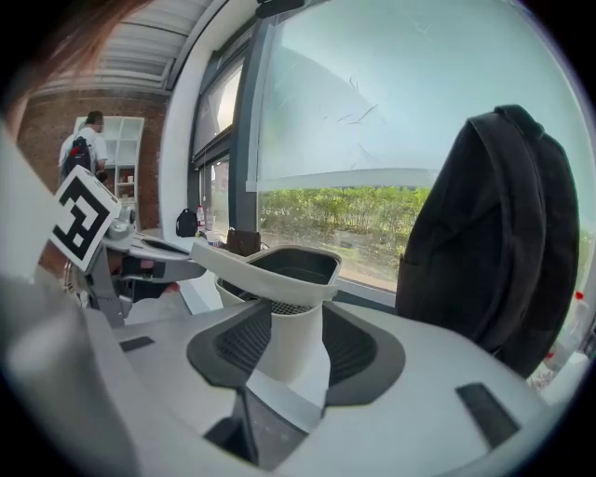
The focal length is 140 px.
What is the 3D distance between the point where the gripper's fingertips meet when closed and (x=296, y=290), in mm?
11

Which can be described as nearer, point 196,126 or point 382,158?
point 382,158

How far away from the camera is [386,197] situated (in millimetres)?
367

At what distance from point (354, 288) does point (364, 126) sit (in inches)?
19.97

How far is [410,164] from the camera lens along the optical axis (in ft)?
0.969

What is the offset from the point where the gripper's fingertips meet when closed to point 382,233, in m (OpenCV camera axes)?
(0.267, -0.056, 0.288)

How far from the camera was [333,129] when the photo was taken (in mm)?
399

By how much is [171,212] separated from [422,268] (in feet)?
5.349

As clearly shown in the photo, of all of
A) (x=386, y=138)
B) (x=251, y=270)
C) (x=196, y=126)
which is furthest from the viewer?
(x=196, y=126)

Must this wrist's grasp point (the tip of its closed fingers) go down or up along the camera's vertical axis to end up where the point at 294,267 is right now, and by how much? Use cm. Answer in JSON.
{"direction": "down", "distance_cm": 3.9}

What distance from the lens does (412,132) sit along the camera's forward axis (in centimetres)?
27.0

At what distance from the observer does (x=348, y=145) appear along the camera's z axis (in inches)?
15.11

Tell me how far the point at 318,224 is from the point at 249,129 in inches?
21.89

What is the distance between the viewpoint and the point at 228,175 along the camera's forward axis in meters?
0.590

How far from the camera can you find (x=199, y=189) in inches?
46.38

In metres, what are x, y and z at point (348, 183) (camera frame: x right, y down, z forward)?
(0.158, -0.159, 0.408)

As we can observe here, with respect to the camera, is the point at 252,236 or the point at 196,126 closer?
the point at 252,236

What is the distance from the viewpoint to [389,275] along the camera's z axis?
1.298 feet

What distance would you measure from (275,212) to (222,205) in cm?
62.8

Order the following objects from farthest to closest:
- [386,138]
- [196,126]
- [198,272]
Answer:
1. [196,126]
2. [386,138]
3. [198,272]

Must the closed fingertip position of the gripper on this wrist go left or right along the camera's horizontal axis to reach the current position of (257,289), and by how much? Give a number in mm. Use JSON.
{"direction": "left", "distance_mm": 26}

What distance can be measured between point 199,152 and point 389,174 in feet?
4.276

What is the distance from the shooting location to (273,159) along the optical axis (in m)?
0.574

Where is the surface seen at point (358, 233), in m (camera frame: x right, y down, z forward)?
(0.201, -0.003, 0.439)

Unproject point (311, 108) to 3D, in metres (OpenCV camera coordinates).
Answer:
(0.053, -0.477, 0.427)

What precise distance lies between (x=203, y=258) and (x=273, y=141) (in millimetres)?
618
